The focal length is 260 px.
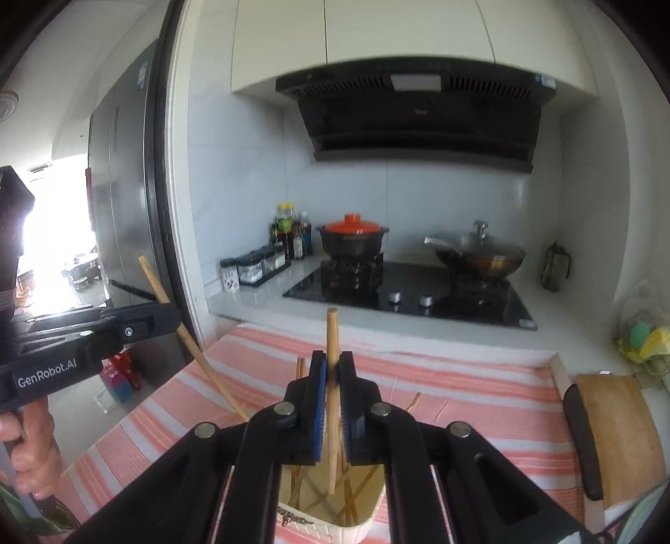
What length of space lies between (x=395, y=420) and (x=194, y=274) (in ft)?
2.629

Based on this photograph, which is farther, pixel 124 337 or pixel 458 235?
pixel 458 235

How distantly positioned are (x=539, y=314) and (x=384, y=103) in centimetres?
85.7

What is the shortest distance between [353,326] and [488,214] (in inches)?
29.90

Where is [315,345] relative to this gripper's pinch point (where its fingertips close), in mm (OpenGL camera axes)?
(-40, -104, -506)

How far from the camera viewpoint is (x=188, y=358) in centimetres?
89.5

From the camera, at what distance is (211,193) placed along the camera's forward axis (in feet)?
2.449

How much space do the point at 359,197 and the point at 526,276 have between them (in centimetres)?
82.4

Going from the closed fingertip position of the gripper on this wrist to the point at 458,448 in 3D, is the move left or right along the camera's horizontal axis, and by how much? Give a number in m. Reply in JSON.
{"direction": "right", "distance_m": 0.038}

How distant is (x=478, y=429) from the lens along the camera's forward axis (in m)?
0.355

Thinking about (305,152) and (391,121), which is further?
(305,152)

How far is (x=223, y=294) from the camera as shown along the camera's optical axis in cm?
81.4

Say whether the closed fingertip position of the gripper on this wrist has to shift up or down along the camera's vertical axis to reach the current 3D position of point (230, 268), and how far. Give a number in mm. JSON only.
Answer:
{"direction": "up", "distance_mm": 103}

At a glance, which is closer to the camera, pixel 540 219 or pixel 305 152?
pixel 540 219

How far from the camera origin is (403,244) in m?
1.070

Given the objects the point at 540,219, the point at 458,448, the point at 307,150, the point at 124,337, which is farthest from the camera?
the point at 307,150

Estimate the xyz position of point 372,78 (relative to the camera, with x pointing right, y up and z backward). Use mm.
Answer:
(125, 638, -575)

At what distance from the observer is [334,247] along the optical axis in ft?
2.728

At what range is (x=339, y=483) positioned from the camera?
248 mm

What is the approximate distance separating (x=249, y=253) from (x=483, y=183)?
3.204 feet

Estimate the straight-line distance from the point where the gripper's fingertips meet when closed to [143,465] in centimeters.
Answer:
45.2

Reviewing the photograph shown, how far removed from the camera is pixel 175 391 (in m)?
0.462

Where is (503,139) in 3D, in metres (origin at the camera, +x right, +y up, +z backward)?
(0.607, 0.524, -0.636)

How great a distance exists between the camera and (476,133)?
0.667 meters

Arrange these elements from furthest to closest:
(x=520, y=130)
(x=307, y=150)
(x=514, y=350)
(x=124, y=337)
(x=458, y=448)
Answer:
(x=307, y=150) > (x=520, y=130) > (x=514, y=350) > (x=124, y=337) > (x=458, y=448)

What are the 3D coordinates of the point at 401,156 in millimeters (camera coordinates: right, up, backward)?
(268, 505, -857)

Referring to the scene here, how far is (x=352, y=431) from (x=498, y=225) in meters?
1.095
